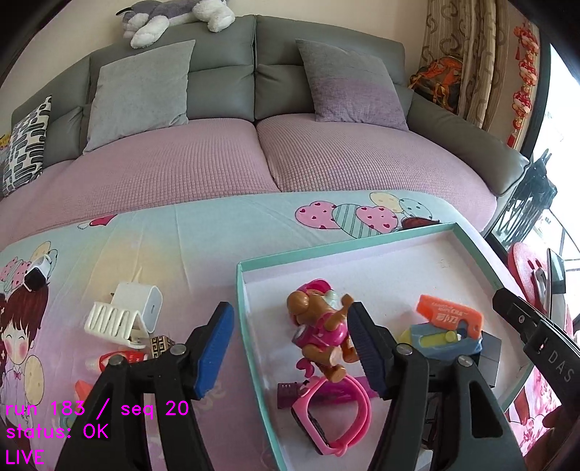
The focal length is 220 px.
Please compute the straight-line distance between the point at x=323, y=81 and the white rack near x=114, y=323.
0.807 metres
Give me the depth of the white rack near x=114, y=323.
0.123 metres
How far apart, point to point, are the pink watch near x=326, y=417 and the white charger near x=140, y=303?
0.175 metres
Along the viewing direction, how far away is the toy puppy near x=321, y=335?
0.132 metres
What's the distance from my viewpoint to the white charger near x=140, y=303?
0.155 metres
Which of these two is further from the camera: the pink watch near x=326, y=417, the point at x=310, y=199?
The point at x=310, y=199
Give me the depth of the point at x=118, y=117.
0.454 metres
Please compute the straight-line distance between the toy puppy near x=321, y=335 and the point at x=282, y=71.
0.895 metres
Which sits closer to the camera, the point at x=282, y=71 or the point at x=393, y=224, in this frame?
The point at x=393, y=224
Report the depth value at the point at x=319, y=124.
0.587 metres
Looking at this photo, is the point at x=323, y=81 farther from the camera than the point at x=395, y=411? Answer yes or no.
Yes
